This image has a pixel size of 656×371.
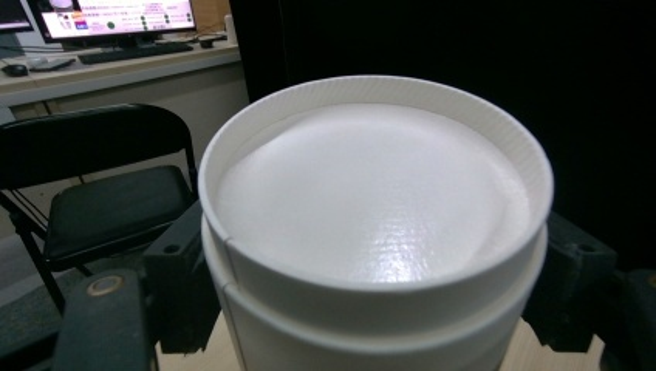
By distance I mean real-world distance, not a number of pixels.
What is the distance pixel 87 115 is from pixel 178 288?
0.810 meters

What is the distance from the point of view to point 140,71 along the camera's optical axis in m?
1.275

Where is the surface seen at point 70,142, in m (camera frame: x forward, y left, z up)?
(0.726, 0.563, 0.094)

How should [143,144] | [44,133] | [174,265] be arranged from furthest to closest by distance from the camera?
[143,144], [44,133], [174,265]

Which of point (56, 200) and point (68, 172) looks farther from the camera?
point (56, 200)

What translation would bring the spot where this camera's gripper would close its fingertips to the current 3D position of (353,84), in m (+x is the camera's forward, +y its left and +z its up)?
(0.006, 0.001, 0.044)

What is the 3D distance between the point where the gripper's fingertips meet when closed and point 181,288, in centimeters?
6.1

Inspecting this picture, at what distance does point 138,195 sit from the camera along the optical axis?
104.4 cm

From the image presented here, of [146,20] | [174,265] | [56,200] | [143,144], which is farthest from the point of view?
[146,20]

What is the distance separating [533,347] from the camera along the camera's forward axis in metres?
0.349

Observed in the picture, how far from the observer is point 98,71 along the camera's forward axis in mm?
1189

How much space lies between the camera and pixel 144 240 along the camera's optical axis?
95.7 cm

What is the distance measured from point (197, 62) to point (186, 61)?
50 mm

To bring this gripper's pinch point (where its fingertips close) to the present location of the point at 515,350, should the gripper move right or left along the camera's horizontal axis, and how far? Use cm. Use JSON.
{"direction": "right", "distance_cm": 18.6}

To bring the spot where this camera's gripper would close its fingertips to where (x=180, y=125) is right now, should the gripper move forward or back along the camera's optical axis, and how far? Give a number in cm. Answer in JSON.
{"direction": "forward", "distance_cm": 72.6}

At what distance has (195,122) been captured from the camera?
1518 millimetres

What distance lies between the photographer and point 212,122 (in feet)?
5.197

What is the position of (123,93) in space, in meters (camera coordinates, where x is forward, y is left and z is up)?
(1.261, 0.776, 0.349)

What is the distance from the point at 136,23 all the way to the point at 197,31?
0.346m

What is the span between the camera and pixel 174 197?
3.415 feet

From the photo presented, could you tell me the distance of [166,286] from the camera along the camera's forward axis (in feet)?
0.223

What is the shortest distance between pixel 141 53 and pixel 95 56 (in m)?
0.168

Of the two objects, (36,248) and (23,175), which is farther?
(36,248)

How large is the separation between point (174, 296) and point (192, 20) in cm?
180.0

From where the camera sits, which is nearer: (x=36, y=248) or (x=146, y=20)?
(x=36, y=248)

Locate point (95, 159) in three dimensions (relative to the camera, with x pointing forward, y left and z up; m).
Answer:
(0.785, 0.549, 0.061)

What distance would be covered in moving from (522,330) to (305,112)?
1.248 ft
